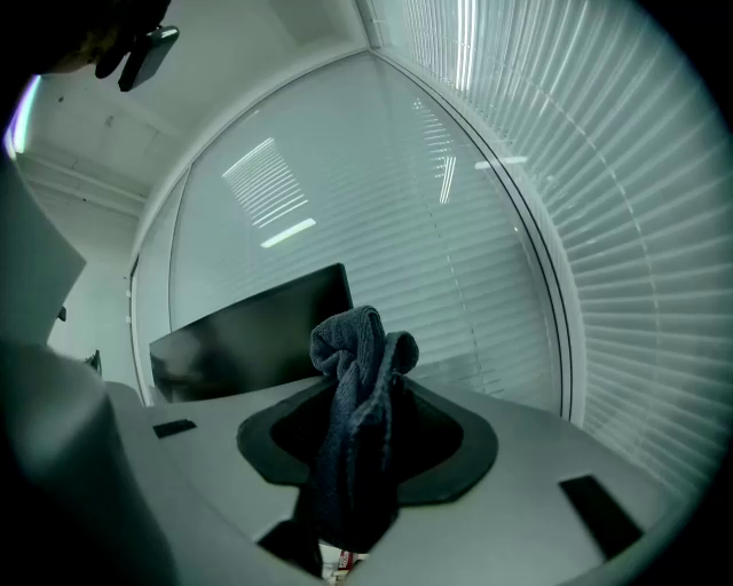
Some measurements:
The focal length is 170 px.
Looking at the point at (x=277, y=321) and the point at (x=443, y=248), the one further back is the point at (x=443, y=248).
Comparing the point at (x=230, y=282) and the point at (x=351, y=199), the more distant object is the point at (x=230, y=282).
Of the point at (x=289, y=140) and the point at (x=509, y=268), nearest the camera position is the point at (x=509, y=268).
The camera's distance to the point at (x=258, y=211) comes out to 0.42 m.
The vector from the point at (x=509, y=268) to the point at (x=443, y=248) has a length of 0.13 m.
